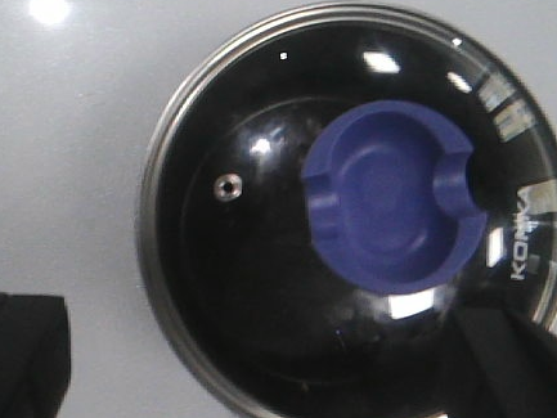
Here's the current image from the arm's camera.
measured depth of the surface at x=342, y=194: 0.206 m
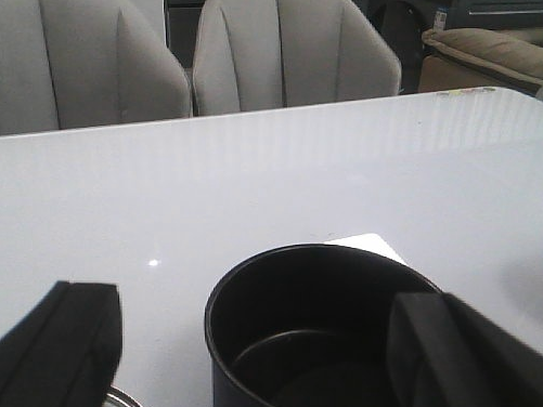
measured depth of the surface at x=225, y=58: 1.129 m
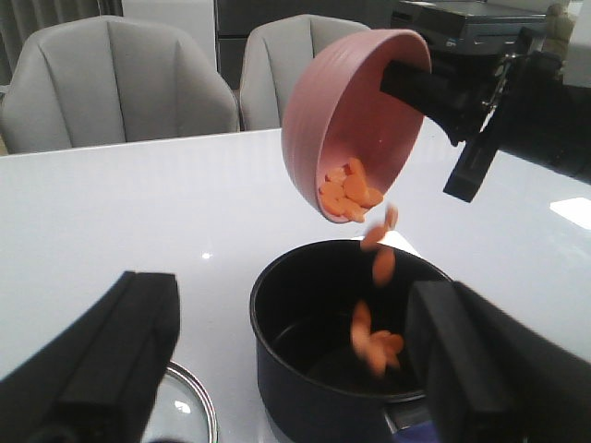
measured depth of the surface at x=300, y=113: 0.263 m
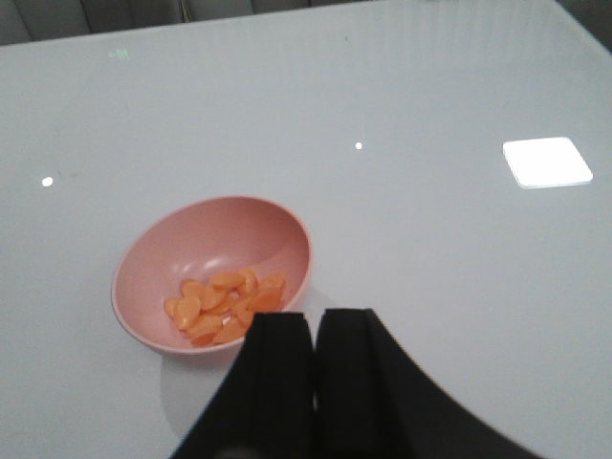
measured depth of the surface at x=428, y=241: 0.380 m
